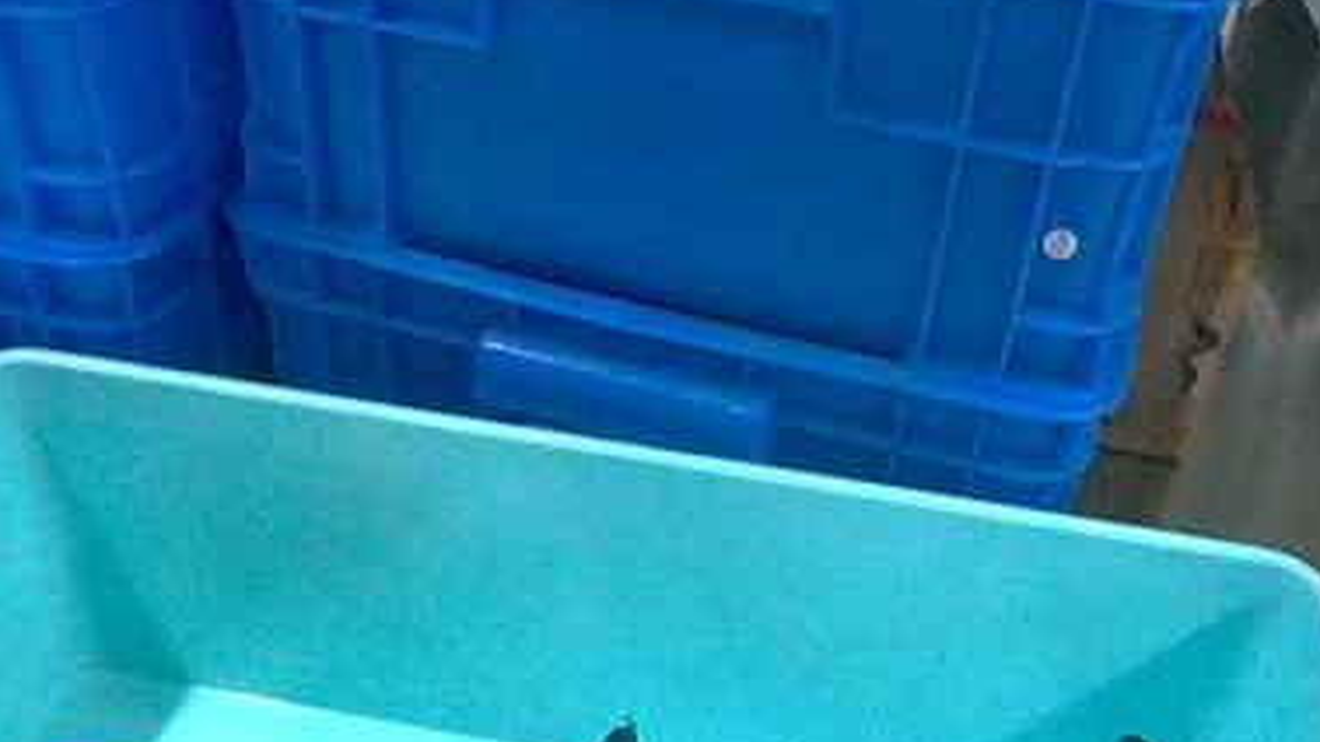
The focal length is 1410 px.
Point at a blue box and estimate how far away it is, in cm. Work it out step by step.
Pixel: (390, 323)
Edge pixels: (256, 291), (1077, 486)
Size in pixels = sqrt((1077 - 256)^2 + (486 - 291)^2) = 844 px
Actual size ≈ 29.4 cm
Distance from the camera = focal length * actual size / size in pixels = 1410 * 29.4 / 844 = 49.1 cm
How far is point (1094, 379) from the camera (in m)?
0.442
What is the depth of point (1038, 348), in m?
0.442
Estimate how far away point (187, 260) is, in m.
0.491
